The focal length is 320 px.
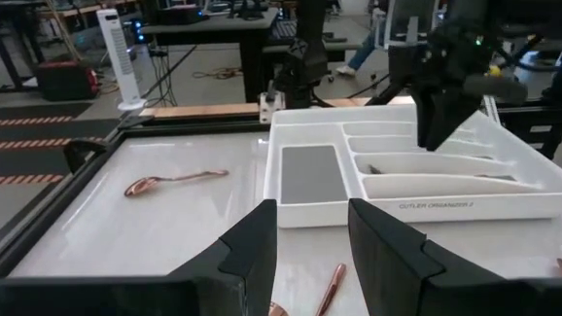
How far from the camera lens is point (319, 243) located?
15.15 inches

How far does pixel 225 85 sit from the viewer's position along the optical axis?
11.785 ft

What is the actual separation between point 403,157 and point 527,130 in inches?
17.09

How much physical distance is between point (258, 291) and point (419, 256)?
0.035 m

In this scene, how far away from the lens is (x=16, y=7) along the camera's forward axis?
3407 mm

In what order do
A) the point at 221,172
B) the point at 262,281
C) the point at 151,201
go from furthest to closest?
the point at 221,172, the point at 151,201, the point at 262,281

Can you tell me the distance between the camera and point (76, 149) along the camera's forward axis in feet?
1.930

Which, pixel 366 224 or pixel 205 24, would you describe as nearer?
pixel 366 224

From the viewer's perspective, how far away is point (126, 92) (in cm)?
336.7

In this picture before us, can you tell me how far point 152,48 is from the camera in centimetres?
122.2

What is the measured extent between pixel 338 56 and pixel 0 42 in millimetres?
4080

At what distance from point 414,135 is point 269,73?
2.427ft

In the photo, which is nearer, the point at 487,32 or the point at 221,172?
the point at 487,32

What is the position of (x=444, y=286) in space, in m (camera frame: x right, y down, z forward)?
(0.029, 0.022, 0.054)

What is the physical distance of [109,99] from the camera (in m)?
3.553

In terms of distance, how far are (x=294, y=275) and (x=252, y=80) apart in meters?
0.960

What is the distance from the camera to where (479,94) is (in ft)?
1.077

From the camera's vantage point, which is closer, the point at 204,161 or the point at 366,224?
the point at 366,224

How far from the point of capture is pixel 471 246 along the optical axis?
0.365 meters

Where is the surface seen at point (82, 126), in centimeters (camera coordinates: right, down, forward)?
(-182.7, -28.6, 292.6)

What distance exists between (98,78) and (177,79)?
3.081 feet

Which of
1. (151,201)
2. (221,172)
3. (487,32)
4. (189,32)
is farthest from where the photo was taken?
(189,32)

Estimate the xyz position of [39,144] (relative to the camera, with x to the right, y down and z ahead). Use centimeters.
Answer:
(-199.9, -11.3, 263.7)
